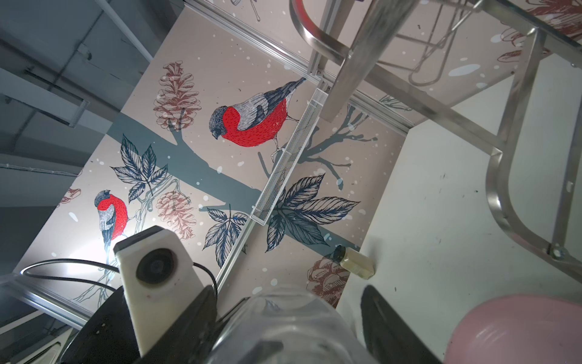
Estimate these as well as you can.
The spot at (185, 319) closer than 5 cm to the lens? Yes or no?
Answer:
No.
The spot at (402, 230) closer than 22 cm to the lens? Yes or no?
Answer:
No.
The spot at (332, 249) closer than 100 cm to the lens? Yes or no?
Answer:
Yes.
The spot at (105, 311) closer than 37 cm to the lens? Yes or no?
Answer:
Yes.
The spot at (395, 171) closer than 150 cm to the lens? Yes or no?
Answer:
Yes.
